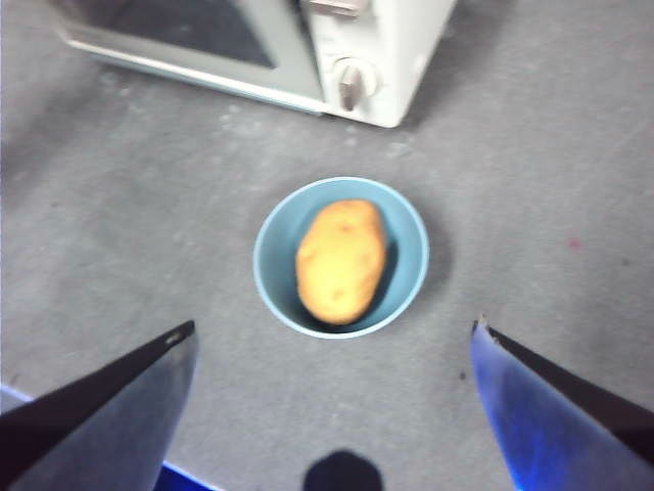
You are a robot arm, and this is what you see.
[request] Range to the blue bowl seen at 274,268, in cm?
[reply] ~33.8 centimetres.
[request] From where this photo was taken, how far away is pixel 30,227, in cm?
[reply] ~42.4 centimetres.
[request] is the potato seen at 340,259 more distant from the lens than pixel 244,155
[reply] No.
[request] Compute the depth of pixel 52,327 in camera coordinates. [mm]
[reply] ~381 millimetres.
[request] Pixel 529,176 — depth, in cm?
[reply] ~38.2 centimetres.
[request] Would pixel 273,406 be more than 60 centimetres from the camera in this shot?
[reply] No.
